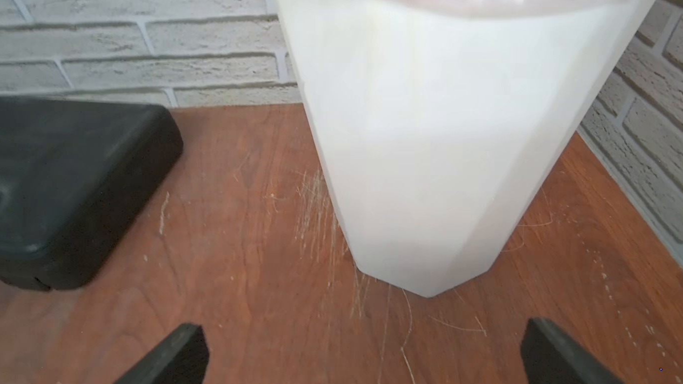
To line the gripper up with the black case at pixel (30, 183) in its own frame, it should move 306 mm left and 72 mm down.
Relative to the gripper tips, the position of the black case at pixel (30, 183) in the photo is higher.
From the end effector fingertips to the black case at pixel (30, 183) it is 369 mm.
